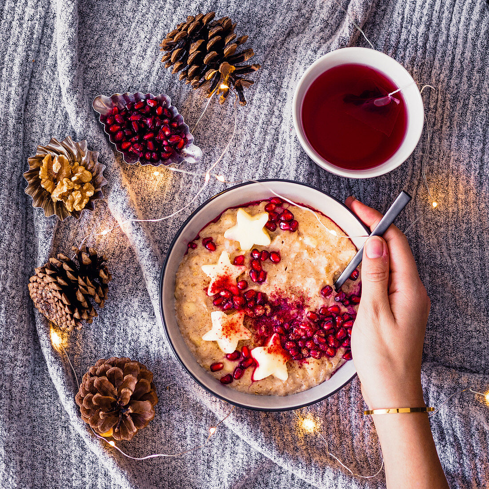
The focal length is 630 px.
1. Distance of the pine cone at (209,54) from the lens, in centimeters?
46.4cm, roughly.
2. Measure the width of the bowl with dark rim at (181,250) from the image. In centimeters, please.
Around 17.2cm across.
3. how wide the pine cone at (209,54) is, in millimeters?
About 57mm.
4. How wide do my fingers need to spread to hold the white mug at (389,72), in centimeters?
9.7cm, roughly.
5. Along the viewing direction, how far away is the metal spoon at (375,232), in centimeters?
Looks like 46.3cm.
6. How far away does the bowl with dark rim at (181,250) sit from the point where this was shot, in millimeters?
Approximately 477mm.
